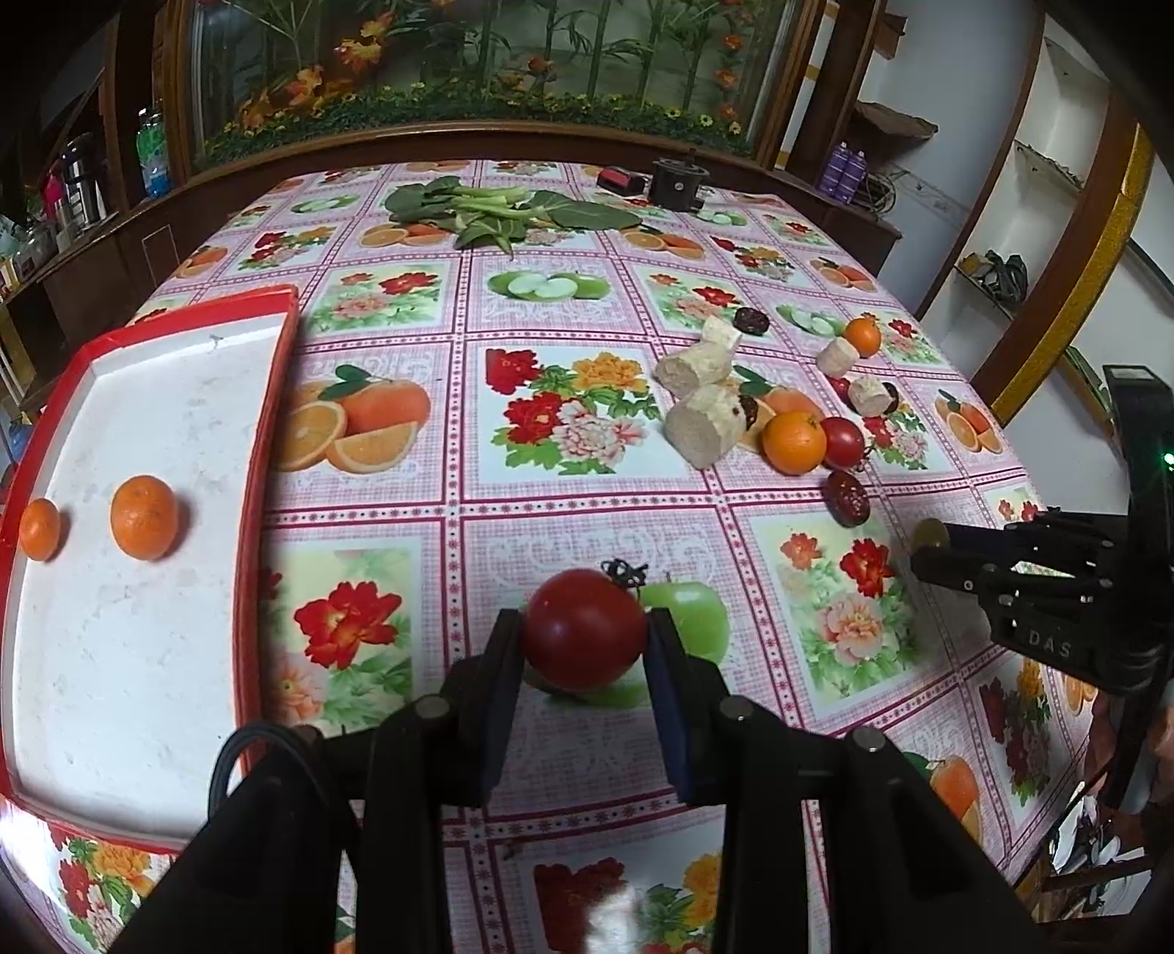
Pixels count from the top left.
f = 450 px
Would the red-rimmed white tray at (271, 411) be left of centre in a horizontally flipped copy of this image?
no
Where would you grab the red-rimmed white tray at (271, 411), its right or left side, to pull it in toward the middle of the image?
right
